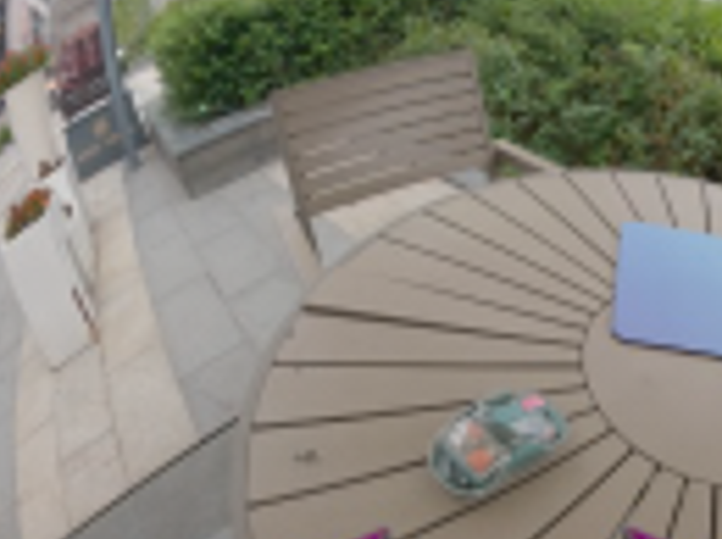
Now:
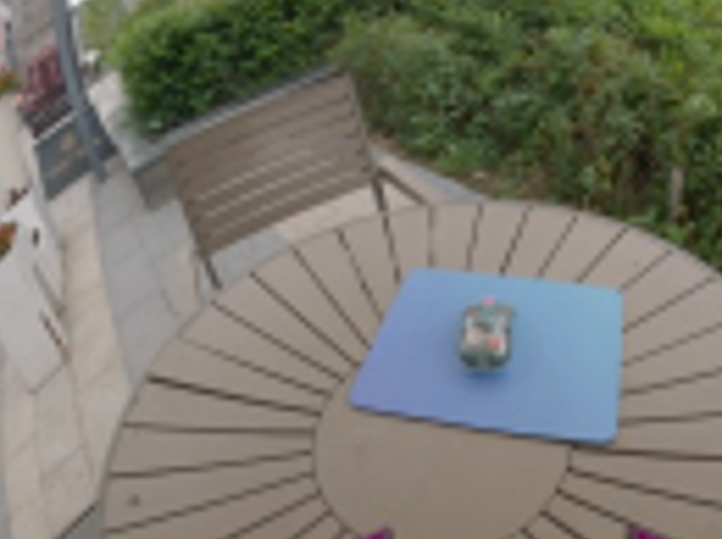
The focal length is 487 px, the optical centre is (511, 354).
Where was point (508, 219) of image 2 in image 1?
[689, 190]
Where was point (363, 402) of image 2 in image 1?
[631, 336]
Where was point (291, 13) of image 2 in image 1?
[347, 12]
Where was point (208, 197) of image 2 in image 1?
[316, 153]
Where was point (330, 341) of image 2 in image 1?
[559, 277]
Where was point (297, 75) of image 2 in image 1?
[349, 75]
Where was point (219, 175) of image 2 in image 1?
[328, 132]
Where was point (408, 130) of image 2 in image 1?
hidden
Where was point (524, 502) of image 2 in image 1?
out of view
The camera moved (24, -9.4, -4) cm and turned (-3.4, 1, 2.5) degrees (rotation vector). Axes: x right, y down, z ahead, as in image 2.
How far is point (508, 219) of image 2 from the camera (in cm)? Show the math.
Same point in image 1: (689, 190)
Lens distortion: too large to triangulate
Depth by eye ≈ 67.6 cm
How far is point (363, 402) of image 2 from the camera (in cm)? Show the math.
Same point in image 1: (631, 336)
Lens distortion: small
Without the rotation = (631, 336) rotated by (3.4, -1, -2.5) degrees = (621, 302)
Shift in x = 621 - 363 = 258 px
Pixels from centre = 621 - 511 = 110 px
Depth = (focal length × move right - pixels from centre × move ahead) / shift = (487 × 24 - 110 × (-4)) / 258 = (11688 - (-440)) / 258 = 12128 / 258 = 47.0 cm
